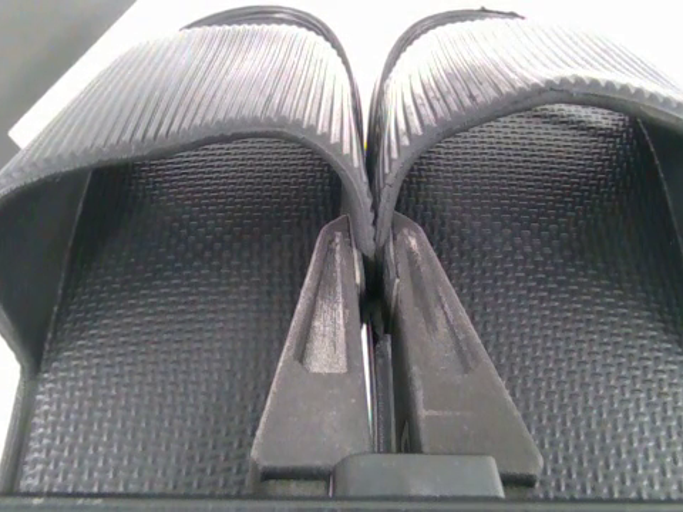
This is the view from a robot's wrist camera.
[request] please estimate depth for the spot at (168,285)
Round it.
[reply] 13 cm
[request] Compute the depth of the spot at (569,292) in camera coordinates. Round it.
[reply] 13 cm
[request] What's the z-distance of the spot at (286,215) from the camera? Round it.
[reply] 13 cm
